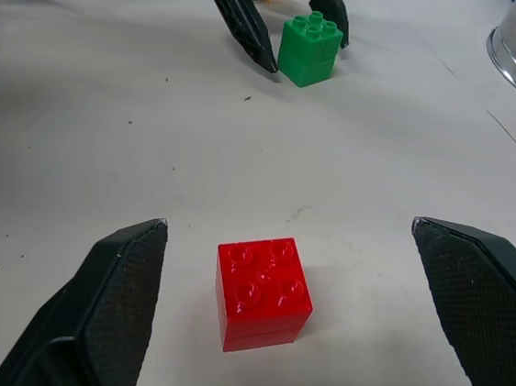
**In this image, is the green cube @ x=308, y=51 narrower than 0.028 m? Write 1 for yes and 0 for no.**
0

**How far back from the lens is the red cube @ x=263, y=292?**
I'd estimate 0.127 m.

